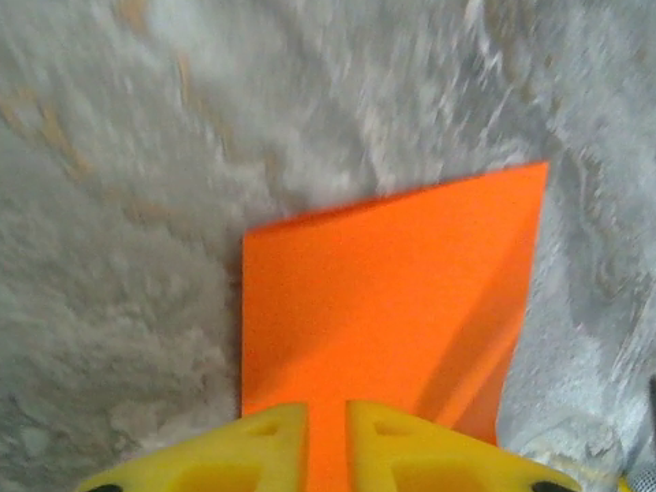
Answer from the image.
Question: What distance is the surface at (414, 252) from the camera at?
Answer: Somewhere near 11.9 centimeters.

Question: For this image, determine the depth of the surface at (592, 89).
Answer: Approximately 15.2 centimeters.

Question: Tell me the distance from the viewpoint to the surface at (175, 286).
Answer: 8.5 centimeters or so.

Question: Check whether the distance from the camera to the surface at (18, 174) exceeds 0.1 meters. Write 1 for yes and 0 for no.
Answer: 0

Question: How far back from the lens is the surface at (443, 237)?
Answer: Estimated at 12.5 centimeters.

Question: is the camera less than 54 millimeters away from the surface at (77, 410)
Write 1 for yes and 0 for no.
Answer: 0

